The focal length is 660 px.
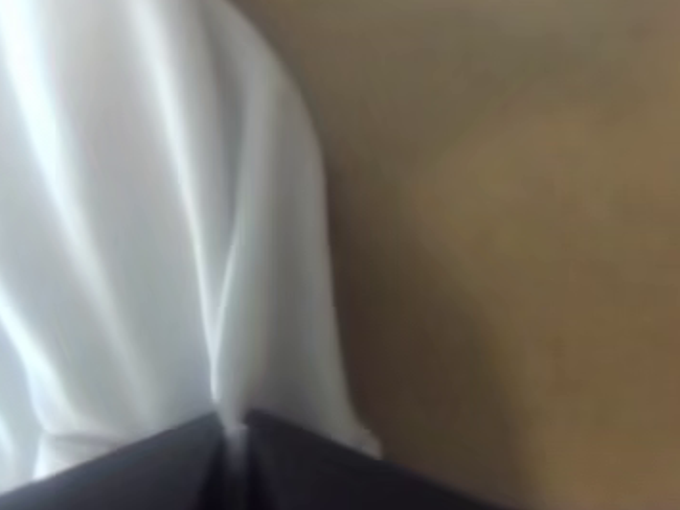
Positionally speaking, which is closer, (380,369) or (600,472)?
(600,472)

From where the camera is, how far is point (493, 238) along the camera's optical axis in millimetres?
110

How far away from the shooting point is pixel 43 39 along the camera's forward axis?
0.472ft

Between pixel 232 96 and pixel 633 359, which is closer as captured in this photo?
pixel 633 359

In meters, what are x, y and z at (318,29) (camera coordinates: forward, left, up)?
(0.118, 0.003, 0.042)

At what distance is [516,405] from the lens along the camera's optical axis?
0.372ft

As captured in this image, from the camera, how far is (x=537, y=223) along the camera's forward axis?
0.345 ft

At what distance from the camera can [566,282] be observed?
0.105m

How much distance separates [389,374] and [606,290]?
0.149ft

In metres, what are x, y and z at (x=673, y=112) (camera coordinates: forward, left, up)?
(0.090, -0.051, 0.021)

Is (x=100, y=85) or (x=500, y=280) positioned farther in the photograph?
(x=100, y=85)

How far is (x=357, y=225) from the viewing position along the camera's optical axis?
0.404 ft

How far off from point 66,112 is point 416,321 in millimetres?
92

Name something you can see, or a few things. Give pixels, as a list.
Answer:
- shirt (29,162)

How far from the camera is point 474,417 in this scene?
11.9 cm

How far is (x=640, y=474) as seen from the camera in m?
0.103

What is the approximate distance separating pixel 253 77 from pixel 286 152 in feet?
0.051
